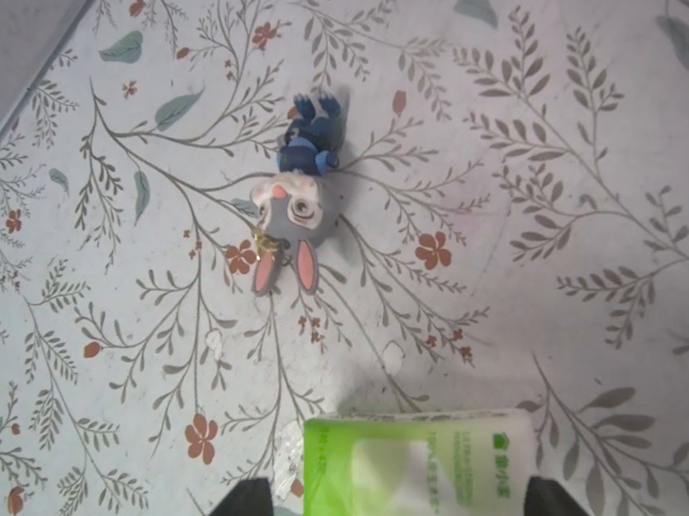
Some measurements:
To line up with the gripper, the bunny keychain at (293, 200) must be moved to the right in this image.
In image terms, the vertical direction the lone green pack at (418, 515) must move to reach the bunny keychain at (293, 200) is up.
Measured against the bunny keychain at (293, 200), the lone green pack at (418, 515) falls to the right in the image.
